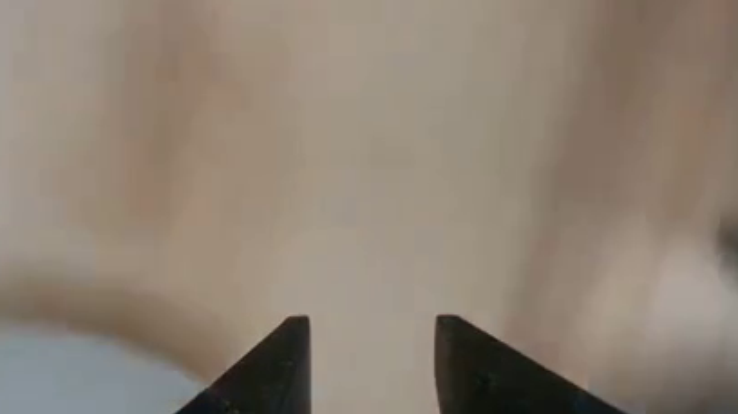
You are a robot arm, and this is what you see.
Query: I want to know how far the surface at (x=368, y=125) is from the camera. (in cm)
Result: 17.2 centimetres
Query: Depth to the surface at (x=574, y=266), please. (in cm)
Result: 20.2 centimetres
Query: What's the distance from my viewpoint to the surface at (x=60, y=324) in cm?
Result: 16.3 centimetres
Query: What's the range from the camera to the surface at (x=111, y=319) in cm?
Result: 16.6 centimetres
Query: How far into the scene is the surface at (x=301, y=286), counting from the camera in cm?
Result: 17.9 centimetres
